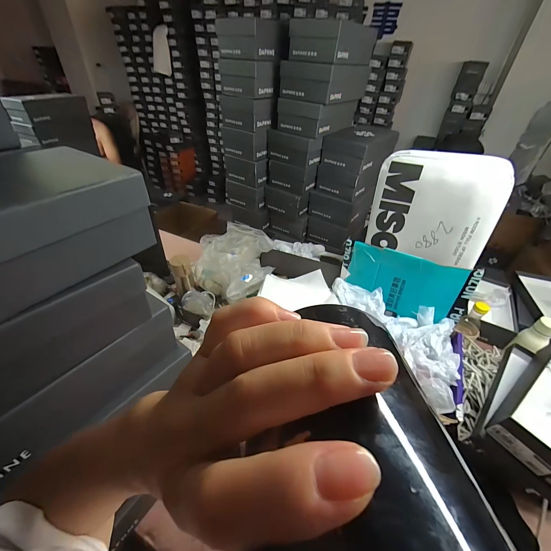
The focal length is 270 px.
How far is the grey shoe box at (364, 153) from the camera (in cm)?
99.0
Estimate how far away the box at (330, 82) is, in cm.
89.5
